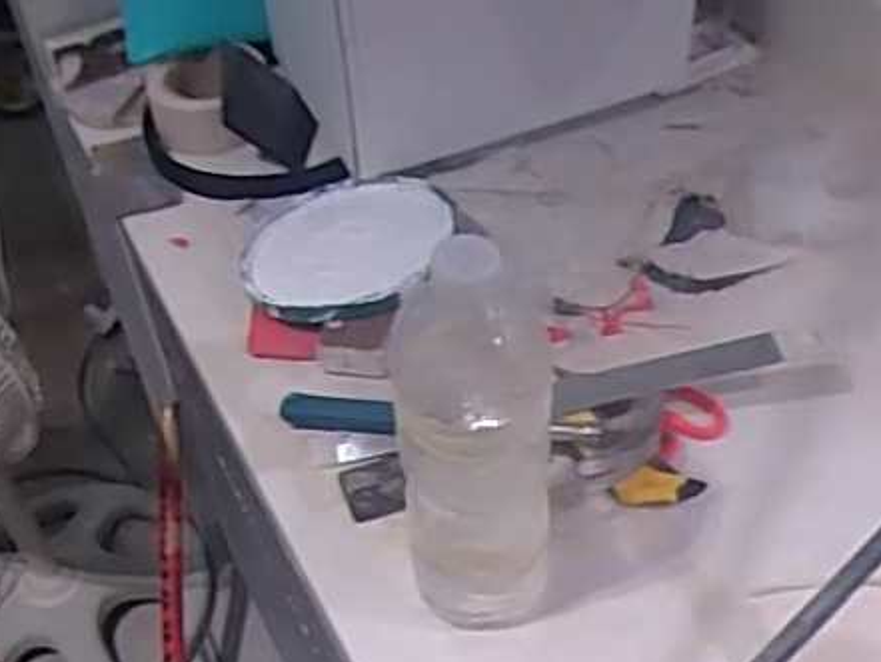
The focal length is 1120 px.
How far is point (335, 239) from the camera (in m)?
0.878
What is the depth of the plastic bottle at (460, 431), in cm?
58.4
